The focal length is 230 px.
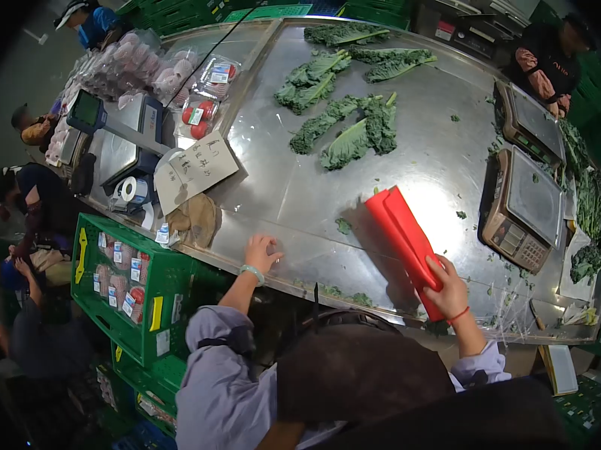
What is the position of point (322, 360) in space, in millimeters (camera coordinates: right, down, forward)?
(26, 169, 250)

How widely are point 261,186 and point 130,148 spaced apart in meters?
0.509

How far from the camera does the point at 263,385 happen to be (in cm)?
20.9

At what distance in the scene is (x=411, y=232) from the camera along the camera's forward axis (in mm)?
449

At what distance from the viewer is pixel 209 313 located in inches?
15.13

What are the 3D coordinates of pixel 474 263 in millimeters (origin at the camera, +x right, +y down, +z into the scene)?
(532, 115, 551)

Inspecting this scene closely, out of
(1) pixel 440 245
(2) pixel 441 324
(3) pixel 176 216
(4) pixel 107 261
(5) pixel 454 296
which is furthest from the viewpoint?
(4) pixel 107 261

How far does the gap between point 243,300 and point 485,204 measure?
74.9 cm

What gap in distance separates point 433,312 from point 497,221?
352mm

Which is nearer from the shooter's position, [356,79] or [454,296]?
[454,296]

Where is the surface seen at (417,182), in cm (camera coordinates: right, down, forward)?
(34.4, -12.8, 61.1)

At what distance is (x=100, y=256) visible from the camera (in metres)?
0.746

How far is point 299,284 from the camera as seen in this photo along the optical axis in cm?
63.4

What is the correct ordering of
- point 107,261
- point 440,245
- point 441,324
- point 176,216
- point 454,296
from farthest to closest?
point 107,261
point 176,216
point 440,245
point 441,324
point 454,296

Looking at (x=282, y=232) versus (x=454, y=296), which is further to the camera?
(x=282, y=232)

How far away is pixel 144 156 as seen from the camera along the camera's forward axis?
64.4 centimetres

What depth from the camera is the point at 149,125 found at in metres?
0.678

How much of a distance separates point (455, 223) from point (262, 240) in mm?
569

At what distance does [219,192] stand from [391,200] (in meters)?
0.512

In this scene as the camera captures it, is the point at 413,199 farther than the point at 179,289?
No

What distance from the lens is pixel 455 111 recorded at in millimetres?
617

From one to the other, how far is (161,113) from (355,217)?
0.877 meters

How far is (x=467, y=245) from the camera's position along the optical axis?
1.851ft
